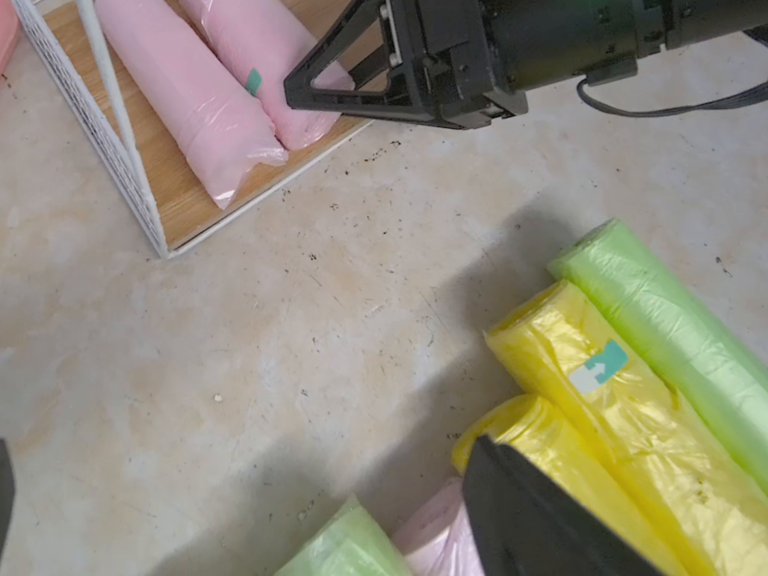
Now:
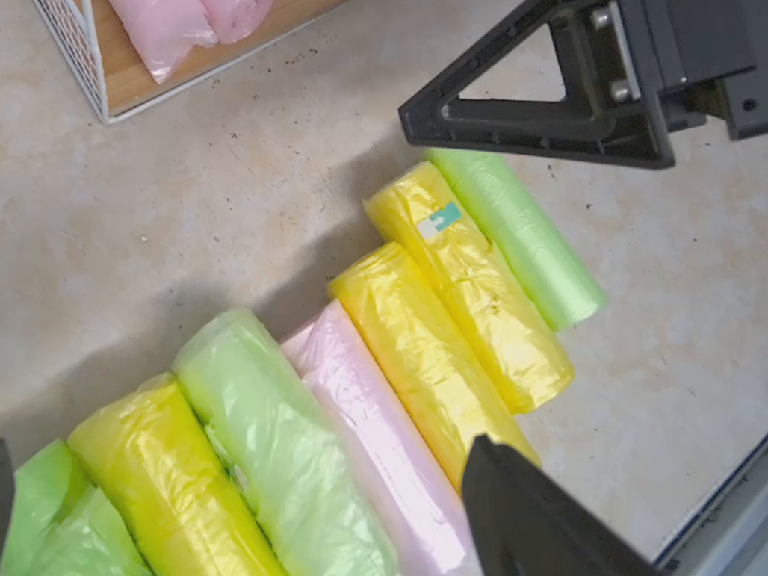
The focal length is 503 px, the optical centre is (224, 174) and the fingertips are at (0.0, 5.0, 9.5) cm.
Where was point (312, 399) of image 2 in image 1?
out of view
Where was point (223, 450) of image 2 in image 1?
out of view
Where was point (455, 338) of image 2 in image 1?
[650, 541]
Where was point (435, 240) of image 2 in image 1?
[598, 397]
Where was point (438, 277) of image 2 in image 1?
[609, 447]
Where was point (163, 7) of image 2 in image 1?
[223, 124]
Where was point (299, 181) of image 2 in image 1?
[397, 308]
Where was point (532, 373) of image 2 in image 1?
out of view
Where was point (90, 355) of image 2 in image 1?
[163, 560]
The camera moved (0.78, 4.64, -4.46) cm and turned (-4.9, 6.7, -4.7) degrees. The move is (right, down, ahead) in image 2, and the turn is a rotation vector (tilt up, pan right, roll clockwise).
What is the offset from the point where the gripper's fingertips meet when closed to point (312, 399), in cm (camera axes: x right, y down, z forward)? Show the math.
Same point in image 1: out of view, so can't triangulate
Estimated depth ~ 24.4 cm
Right of the camera ~ 4.2 cm
Down from the camera ~ 10.1 cm
Offset = (right, down, depth) - fingertips = (4.2, 10.1, 24.4) - (0.0, 5.0, 9.5) = (4.2, 5.1, 14.9) cm
Between the fingers? no
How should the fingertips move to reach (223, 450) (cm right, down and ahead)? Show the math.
Same point in image 1: out of view, so can't triangulate
Estimated depth ~ 23.9 cm
Right of the camera ~ -0.1 cm
Down from the camera ~ 12.2 cm
Offset = (right, down, depth) - fingertips = (-0.1, 12.2, 23.9) - (0.0, 5.0, 9.5) = (-0.1, 7.2, 14.4) cm
Between the fingers? no
